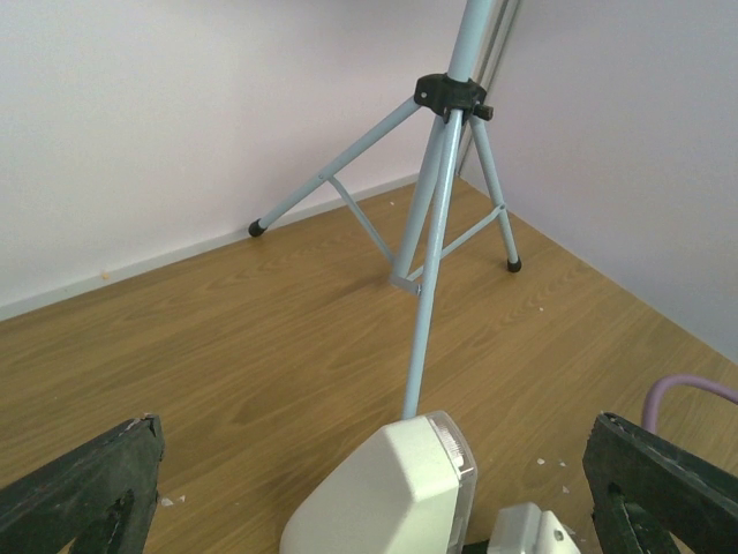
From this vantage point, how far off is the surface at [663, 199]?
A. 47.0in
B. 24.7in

B. 24.7in

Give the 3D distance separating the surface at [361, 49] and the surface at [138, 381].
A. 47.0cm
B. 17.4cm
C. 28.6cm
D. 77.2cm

A. 47.0cm

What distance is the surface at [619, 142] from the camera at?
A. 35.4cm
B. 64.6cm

B. 64.6cm

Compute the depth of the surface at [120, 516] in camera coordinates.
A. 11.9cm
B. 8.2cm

B. 8.2cm

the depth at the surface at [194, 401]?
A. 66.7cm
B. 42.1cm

B. 42.1cm

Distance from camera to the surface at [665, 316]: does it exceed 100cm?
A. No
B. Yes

A. No

